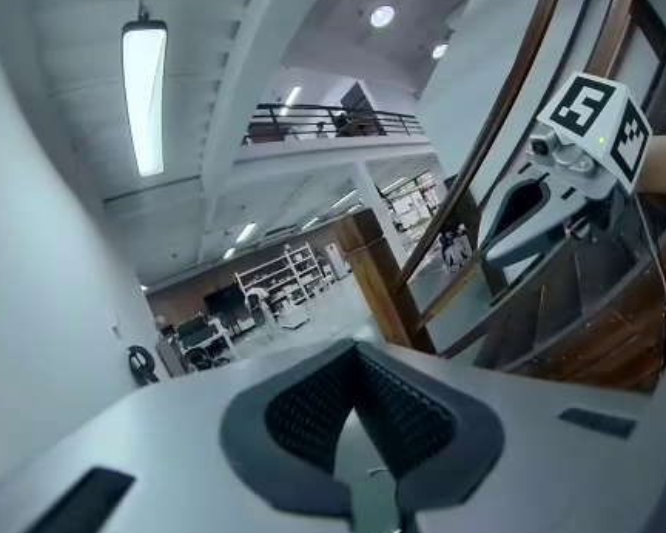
Estimate the true distance between pixel (352, 265) and pixel (227, 83).
1.46 m.
Find the distance between pixel (306, 279) and the camera.
6.06 m.
Need depth of pixel (252, 40) from the camera.
0.88 m.
Does pixel (150, 97) lie farther from the camera than pixel (190, 187)? (yes/no)
No.
How far from the camera would you say pixel (227, 83) is?
1.22 m.
Checking: how far is pixel (299, 293) from my camera right now?
6.08 m.
